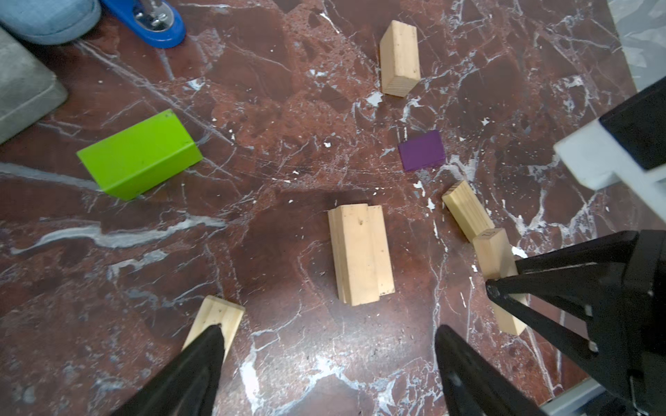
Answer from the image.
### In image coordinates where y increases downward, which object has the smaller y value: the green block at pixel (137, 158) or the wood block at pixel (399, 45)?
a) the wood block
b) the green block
a

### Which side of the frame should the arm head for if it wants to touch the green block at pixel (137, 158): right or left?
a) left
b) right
a

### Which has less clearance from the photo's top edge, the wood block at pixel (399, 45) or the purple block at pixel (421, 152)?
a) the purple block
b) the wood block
b

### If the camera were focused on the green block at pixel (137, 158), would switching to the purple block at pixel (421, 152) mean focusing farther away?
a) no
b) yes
b

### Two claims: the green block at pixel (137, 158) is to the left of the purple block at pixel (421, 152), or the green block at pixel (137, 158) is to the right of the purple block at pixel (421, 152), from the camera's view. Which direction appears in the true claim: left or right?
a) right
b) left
b

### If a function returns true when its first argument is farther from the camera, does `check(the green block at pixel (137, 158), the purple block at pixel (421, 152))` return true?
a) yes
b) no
b

